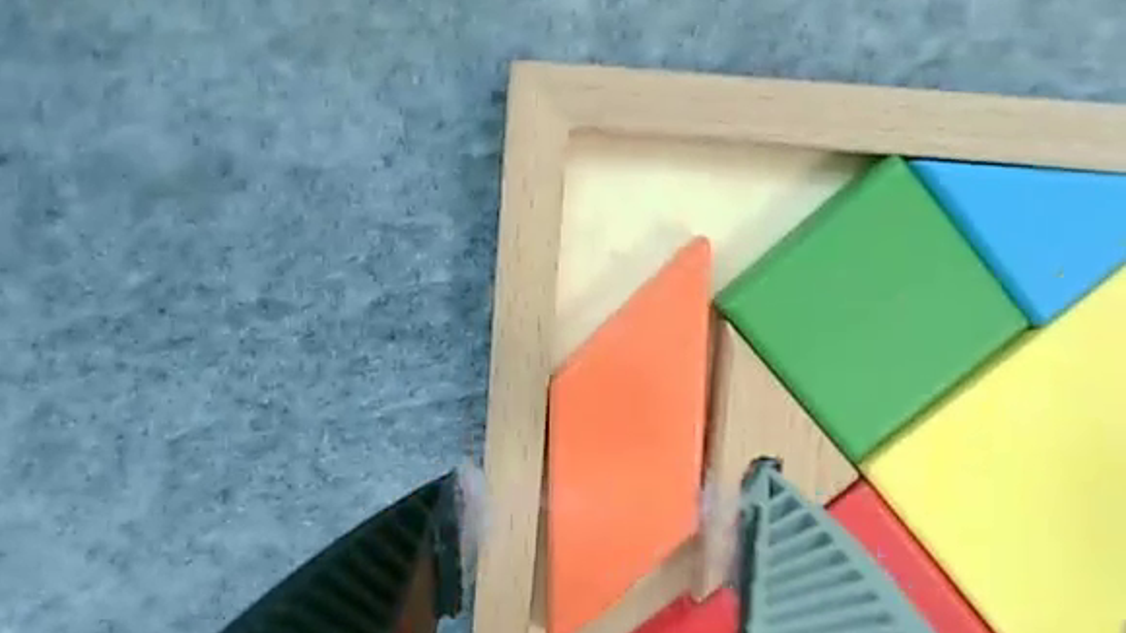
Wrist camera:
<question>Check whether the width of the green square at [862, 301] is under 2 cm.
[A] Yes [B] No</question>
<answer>[B] No</answer>
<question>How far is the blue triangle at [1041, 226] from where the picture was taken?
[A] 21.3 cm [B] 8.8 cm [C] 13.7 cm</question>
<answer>[C] 13.7 cm</answer>
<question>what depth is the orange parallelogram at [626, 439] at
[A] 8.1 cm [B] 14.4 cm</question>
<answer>[B] 14.4 cm</answer>
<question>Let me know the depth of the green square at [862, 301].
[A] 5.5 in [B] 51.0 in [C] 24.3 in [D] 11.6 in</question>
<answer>[A] 5.5 in</answer>
